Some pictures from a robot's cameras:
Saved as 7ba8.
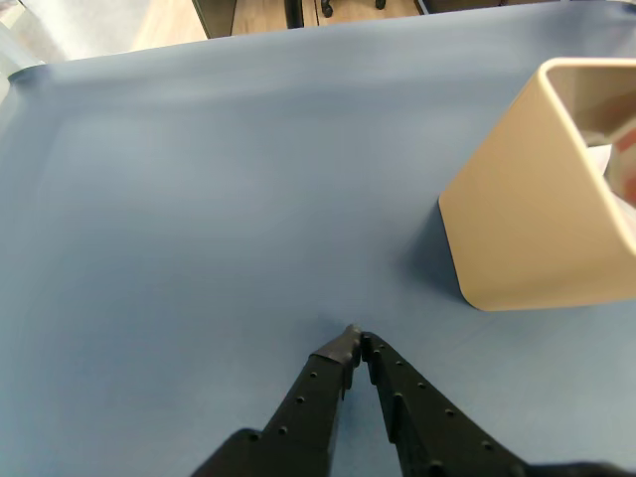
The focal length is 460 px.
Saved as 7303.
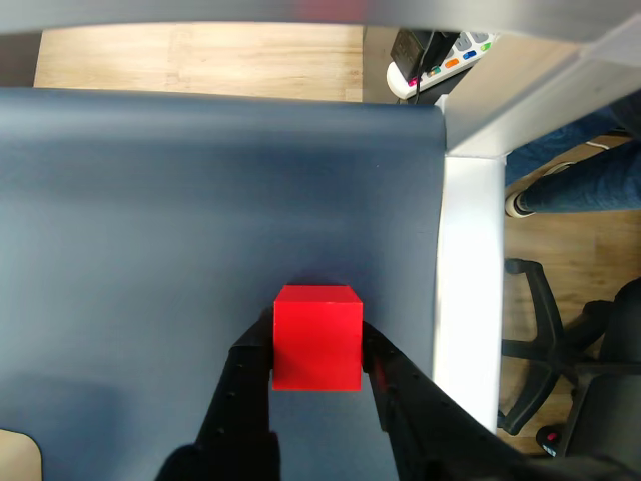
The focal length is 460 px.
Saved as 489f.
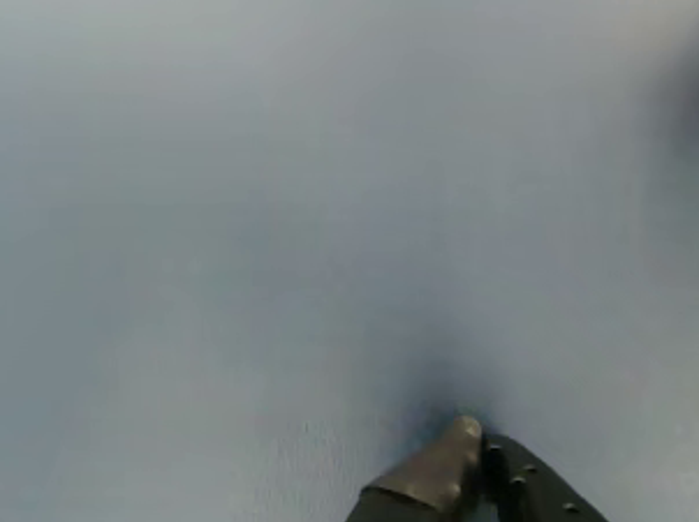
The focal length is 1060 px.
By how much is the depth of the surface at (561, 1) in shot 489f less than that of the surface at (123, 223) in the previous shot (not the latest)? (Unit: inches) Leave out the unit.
1.8
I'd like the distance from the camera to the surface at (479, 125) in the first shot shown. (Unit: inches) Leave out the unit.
7.4
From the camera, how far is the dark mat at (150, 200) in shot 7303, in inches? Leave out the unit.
7.5
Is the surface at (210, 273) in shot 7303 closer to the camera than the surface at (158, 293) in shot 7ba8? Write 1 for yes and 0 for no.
0
